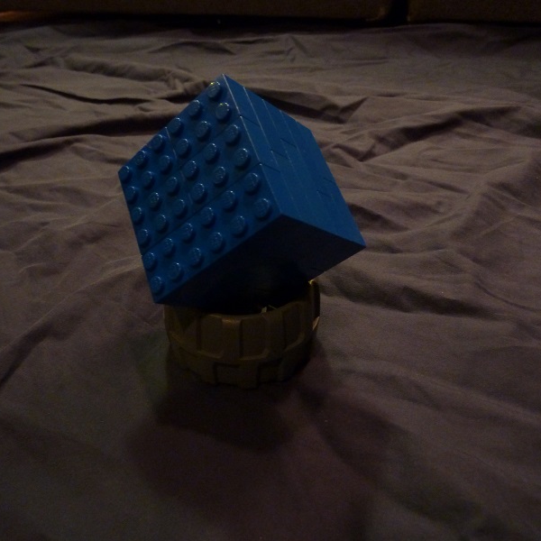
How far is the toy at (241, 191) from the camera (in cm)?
16.7
